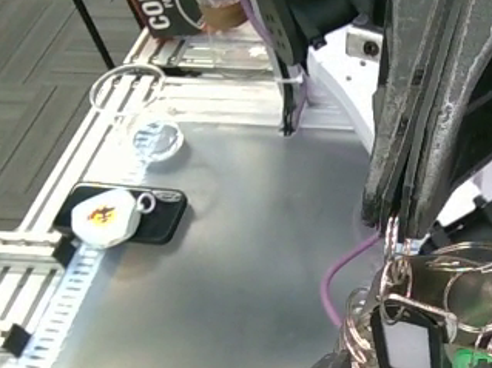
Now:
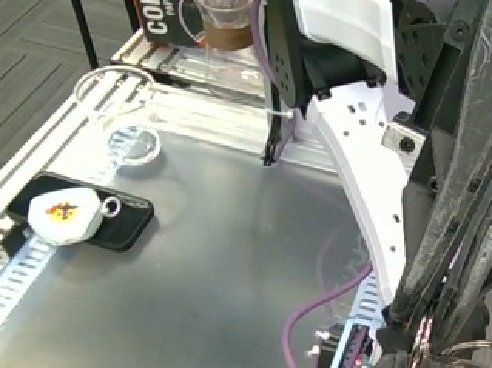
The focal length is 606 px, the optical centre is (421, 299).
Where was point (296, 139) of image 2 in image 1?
[312, 103]
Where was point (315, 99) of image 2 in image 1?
[311, 50]
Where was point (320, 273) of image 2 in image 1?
[357, 232]
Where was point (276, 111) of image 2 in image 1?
[286, 79]
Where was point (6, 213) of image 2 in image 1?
[54, 227]
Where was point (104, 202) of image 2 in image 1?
[138, 199]
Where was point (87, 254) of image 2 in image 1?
[133, 253]
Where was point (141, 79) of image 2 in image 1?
[153, 76]
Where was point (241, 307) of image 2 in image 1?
[285, 276]
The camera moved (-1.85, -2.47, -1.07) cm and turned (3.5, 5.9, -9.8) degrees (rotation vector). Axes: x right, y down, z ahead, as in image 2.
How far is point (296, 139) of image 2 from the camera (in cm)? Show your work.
In image 1: (312, 103)
Lens distortion: small
Without the rotation = (312, 103) rotated by (-3.5, -5.9, 9.8) degrees = (281, 118)
Parallax in y = 118 − 139 = -21 px
Pixels from centre = 118 − 299 = -181 px
Depth = (focal length × move down − pixels from centre × move ahead) / parallax = (606 × (-2.47) − (-181) × (-1.07)) / (-21) = (-1496.82 − 193.67) / (-21) = -1690.49 / (-21) = 80.5 cm
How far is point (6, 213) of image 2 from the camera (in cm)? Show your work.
In image 1: (54, 227)
Lens distortion: too large to triangulate
Estimated depth ≈ 67.1 cm
